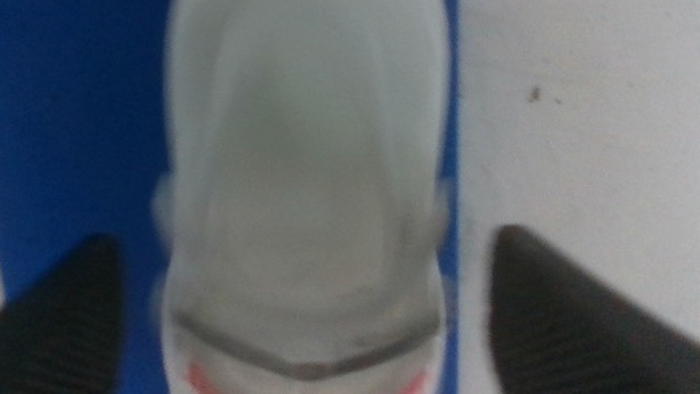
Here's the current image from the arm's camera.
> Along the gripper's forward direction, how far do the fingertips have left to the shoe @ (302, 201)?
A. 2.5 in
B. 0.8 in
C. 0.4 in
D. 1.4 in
B
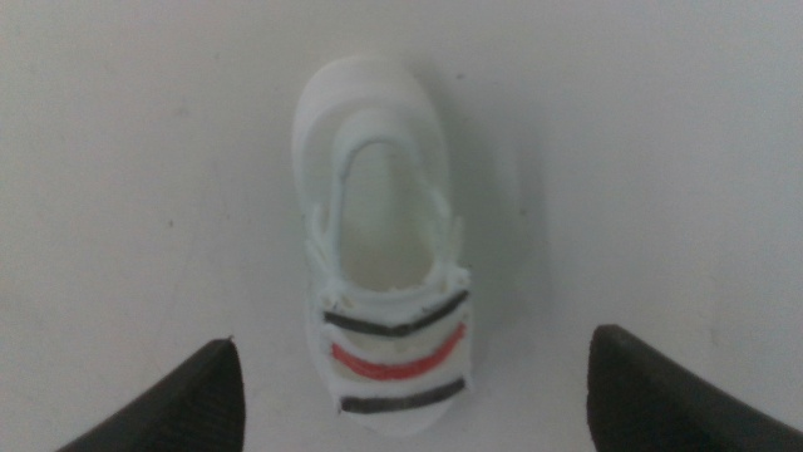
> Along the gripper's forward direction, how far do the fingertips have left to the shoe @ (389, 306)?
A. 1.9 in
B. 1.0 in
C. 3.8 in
A
